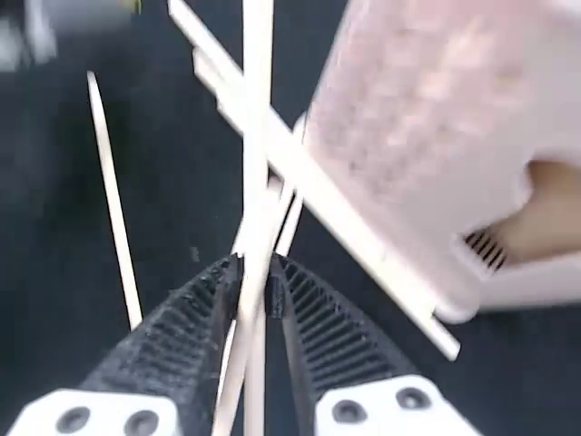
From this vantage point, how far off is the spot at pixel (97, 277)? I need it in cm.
19.9 cm
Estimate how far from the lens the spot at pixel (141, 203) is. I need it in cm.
21.2 cm
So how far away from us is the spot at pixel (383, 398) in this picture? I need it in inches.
3.0 in
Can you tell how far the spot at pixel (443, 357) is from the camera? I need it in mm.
214 mm
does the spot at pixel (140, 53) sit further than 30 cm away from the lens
Nope
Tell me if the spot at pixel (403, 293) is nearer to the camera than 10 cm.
Nope
